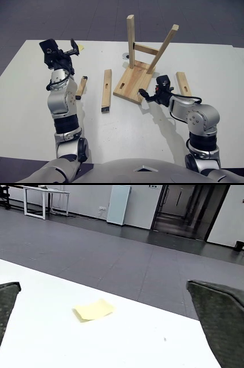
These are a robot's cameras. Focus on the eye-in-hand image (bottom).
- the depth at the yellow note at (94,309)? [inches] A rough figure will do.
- around 16in
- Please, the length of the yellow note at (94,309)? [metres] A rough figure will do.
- around 0.09m
